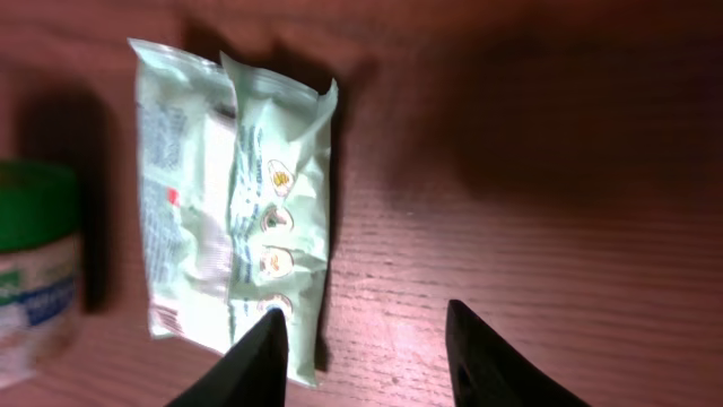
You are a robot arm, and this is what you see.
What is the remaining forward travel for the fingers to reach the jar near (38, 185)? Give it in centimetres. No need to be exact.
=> 6cm or so.
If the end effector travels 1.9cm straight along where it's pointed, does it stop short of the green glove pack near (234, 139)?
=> Yep
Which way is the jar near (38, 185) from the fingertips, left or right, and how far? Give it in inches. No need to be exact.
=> 5in left or so.
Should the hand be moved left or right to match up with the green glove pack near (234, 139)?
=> The answer is left.
